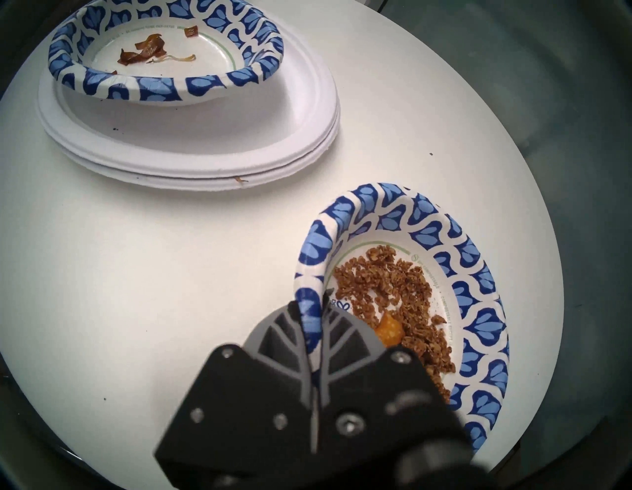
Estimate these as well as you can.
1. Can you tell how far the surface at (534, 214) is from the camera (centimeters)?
38.6 cm.
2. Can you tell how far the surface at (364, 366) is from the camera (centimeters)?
6.9 cm.
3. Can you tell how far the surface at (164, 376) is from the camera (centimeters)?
11.0 cm.
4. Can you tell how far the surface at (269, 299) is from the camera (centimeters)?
14.7 cm.
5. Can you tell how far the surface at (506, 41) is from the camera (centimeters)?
52.7 cm.
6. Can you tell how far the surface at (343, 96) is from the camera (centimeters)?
27.1 cm.
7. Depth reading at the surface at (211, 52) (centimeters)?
19.5 cm.
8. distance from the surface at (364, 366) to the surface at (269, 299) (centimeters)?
8.9 cm.
